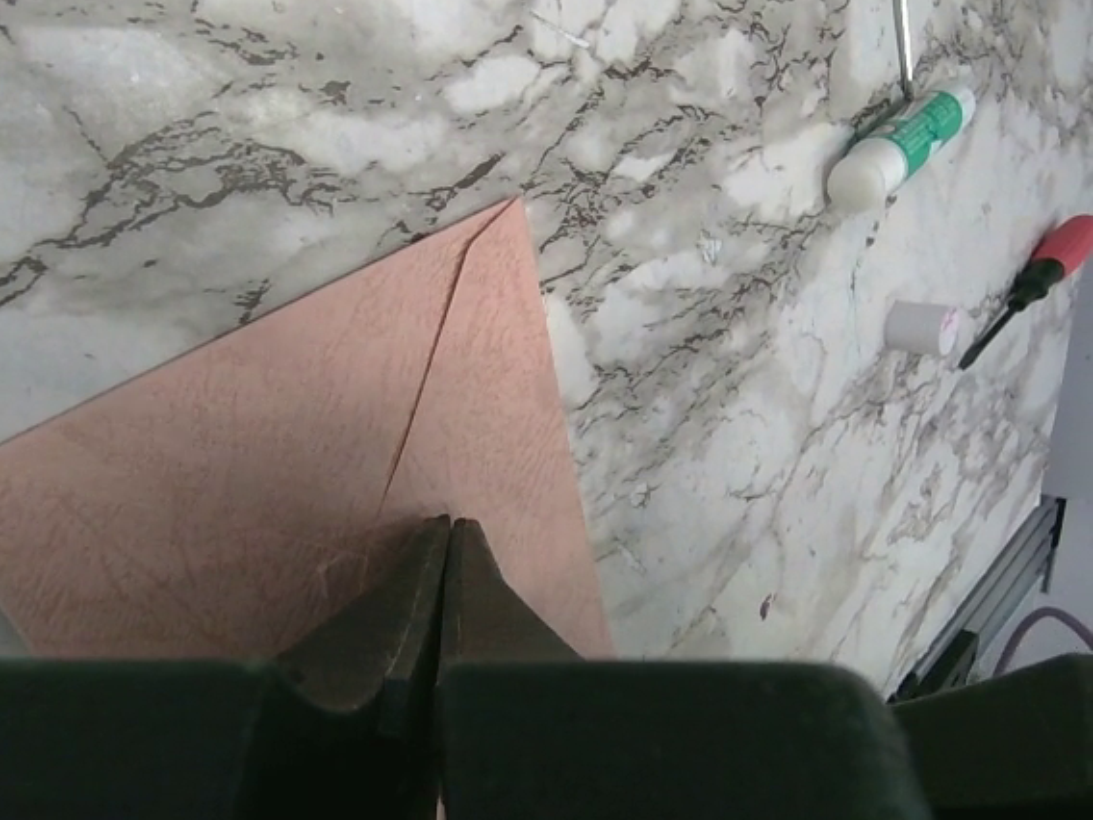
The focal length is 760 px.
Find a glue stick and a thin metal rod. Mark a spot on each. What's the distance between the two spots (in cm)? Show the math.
Glue stick: pixel (897, 147), depth ≈ 23.1 cm
Thin metal rod: pixel (907, 85), depth ≈ 26.5 cm
Offset in the image plane ≈ 4.2 cm
Depth offset = 26.5 − 23.1 = 3.4 cm
Distance = √(offset in the image plane² + depth offset²) = √(4.2² + 3.4²) = 5.4 cm
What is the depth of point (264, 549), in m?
0.127
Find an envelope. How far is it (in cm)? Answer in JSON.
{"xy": [204, 509], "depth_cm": 11.8}
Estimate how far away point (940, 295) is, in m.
0.338
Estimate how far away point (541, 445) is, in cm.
17.0
